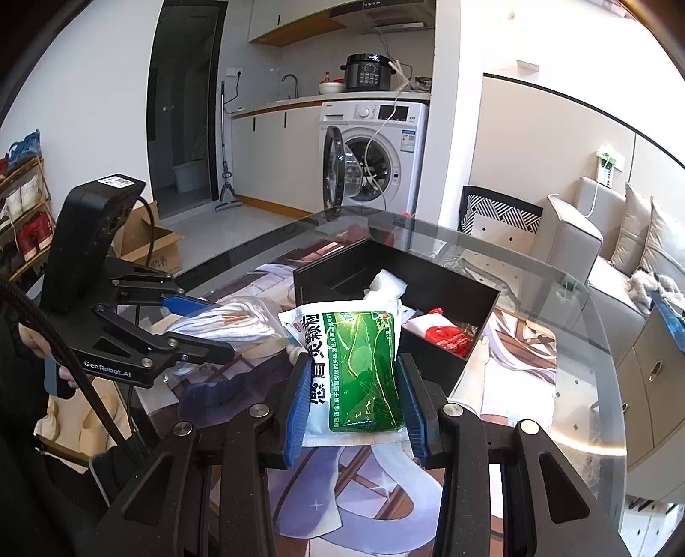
range the spot at (248, 127) to the green-and-white sachet at (360, 369): 231.4 cm.
closest to lens, the box at (428, 279) or the spot at (321, 77): The box at (428, 279).
3D distance between the spot at (523, 300) and the box at (428, 279): 36.4 cm.
lens-to-green-and-white sachet at (360, 369) distance: 11.8 cm.
